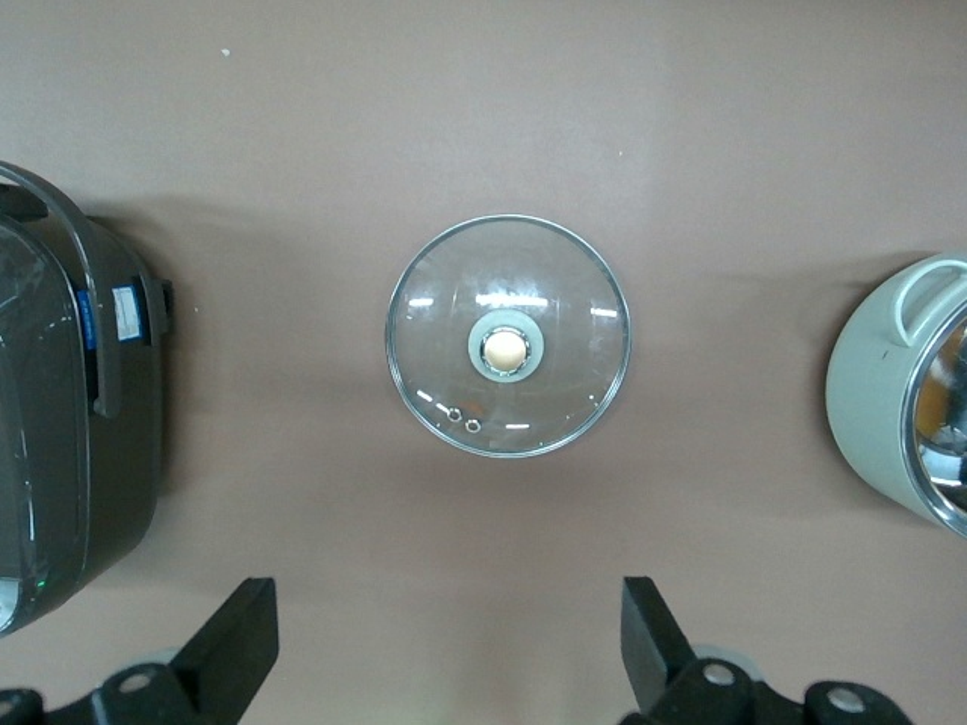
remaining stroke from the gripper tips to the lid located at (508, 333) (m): 0.37
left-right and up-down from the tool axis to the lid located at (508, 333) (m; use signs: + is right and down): (0.03, -0.06)
